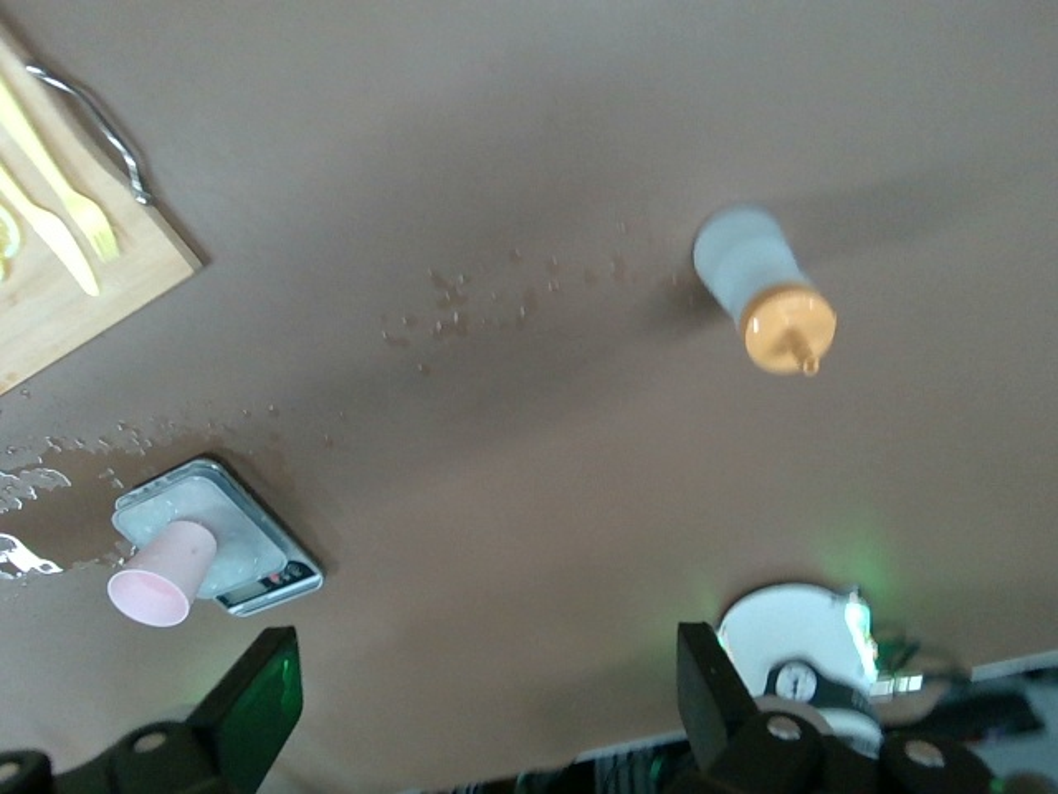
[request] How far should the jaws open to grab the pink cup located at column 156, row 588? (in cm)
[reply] Approximately 7.0 cm.
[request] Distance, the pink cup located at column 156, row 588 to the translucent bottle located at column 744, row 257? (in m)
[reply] Approximately 0.595 m.
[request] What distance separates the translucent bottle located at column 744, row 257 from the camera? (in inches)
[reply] Approximately 17.5 in.
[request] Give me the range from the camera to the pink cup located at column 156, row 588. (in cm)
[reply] Approximately 59.9 cm.
